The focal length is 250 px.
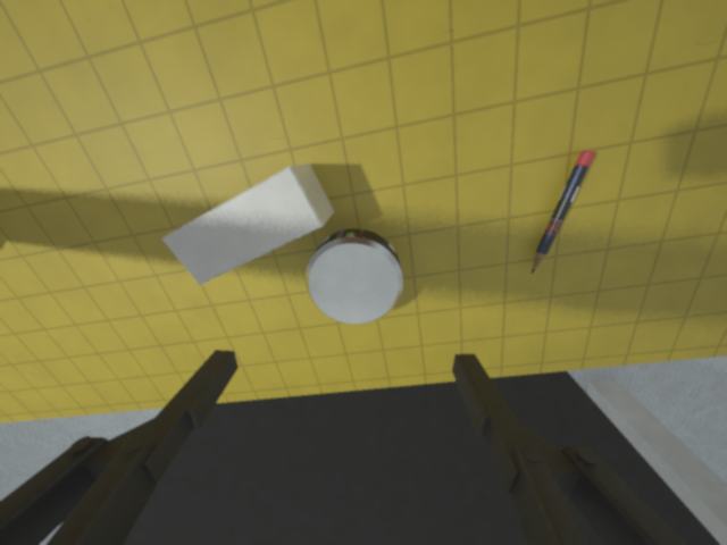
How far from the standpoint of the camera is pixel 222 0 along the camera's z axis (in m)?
0.17

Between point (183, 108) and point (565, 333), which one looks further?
point (565, 333)

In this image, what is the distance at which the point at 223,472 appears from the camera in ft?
1.97

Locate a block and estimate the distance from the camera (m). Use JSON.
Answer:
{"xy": [251, 224], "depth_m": 0.180}

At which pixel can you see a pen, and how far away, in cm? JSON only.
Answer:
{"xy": [563, 206], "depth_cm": 20.7}

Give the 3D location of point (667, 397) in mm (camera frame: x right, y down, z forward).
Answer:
(1597, 660, 1337)

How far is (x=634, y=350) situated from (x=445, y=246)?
243mm

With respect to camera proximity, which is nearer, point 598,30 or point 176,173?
point 598,30

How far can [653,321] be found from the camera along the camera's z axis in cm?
25.7

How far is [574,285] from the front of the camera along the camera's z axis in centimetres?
24.5

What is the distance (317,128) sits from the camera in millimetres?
200

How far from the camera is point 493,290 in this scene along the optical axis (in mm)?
251

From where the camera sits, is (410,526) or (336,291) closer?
(336,291)

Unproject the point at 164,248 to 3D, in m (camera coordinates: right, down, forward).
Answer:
(-0.195, -0.024, 0.249)

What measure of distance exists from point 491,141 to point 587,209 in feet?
0.34

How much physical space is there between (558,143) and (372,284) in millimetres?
181

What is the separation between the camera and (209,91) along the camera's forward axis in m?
0.19

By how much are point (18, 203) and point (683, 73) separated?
0.55 metres

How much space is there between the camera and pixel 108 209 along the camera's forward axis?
0.772 ft

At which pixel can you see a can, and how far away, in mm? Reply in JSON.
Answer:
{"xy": [354, 277], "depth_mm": 214}
